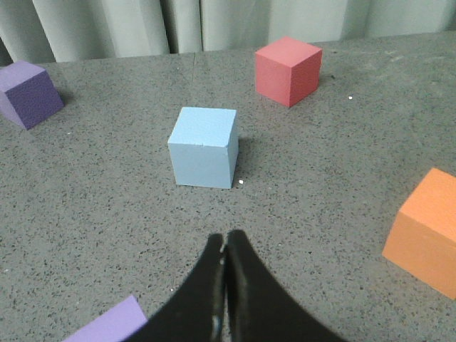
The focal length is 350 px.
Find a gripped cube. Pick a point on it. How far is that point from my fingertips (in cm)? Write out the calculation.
Where the fingertips would meet: pixel (234, 258), depth ~ 11.7 cm
Gripped cube: pixel (203, 146), depth ~ 33.1 cm
Forward = object depth - fingertip depth = 33.1 - 11.7 = 21.4 cm
Right of the fingertips ~ -2.4 cm
Down from the fingertips ~ -4.7 cm
Total distance = sqrt(forward**2 + right**2 + down**2) = sqrt(21.4**2 + (-2.4)**2 + (-4.7)**2) = 22.0 cm
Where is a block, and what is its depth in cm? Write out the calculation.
Pixel: (287, 64)
Edge pixels: (282, 104), (291, 37)
Size in the image = sqrt((291 - 282)**2 + (104 - 37)**2) = 68 px
Actual size ~ 9.0 cm
Depth = focal length * actual size / size in the image = 350 * 9.0 / 68 = 46.3 cm
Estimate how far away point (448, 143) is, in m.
0.392
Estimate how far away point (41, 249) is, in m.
0.333
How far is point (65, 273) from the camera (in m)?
0.313
